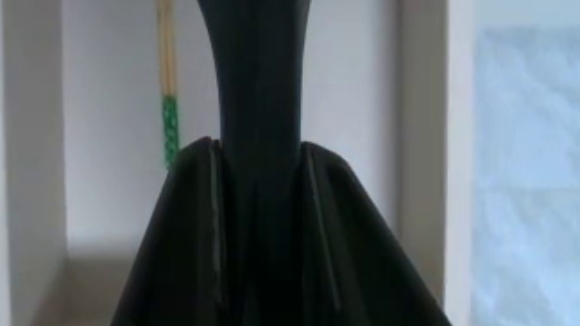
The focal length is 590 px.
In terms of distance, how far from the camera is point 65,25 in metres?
0.54

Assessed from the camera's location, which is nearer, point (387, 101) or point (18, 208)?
point (18, 208)

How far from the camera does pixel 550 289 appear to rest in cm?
97.7

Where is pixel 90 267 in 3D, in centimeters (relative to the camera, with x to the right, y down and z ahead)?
(-20.0, 10.4, 55.9)

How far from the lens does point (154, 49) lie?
0.57 meters

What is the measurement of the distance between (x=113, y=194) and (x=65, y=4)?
18.9 centimetres

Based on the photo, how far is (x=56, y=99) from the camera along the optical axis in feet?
1.73

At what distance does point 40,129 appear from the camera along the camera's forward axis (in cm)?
48.6

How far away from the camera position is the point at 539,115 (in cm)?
97.0

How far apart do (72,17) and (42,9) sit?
0.05m

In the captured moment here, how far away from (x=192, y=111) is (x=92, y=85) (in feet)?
0.33

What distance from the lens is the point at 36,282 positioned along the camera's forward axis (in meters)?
0.47

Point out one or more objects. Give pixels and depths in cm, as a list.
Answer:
- drawer (18, 124): 44.0 cm
- chopstick (165, 52): 56.7 cm

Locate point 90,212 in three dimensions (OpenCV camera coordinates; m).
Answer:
(-0.198, 0.049, 0.556)

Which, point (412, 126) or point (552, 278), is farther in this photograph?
point (552, 278)

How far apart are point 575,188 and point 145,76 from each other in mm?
719

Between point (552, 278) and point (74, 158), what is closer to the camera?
point (74, 158)

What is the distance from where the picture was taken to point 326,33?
22.59 inches
